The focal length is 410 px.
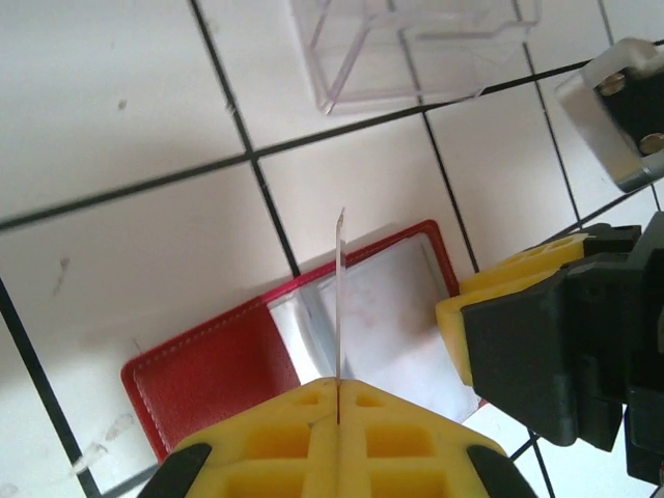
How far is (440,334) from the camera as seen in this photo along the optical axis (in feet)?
0.669

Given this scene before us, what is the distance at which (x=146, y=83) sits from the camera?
15.9 cm

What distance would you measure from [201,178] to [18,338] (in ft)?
0.275

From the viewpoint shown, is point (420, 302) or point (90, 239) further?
point (420, 302)

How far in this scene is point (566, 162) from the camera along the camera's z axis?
27.0 centimetres

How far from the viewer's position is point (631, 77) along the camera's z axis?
111 mm

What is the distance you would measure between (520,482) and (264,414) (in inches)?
1.65

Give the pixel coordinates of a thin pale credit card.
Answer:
(339, 301)

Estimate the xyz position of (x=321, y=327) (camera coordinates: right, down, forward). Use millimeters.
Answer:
(-4, 33, 177)

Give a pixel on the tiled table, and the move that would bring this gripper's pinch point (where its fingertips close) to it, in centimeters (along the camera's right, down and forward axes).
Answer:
(125, 114), offset (-7.9, -8.6, 6.1)

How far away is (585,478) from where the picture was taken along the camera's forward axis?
255 mm

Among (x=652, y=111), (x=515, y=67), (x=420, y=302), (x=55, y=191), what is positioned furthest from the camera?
(x=515, y=67)

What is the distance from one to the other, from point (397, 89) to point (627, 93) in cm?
11.6

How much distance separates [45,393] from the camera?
0.138 m

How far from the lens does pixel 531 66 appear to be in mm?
261

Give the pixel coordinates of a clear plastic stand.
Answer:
(415, 42)

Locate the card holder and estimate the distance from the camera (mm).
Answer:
[208,374], 155 mm

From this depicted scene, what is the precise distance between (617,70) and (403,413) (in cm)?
11.1

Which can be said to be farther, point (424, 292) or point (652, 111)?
point (424, 292)

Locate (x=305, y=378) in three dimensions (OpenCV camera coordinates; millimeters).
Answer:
(-10, 53, 172)

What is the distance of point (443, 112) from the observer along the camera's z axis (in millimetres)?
225
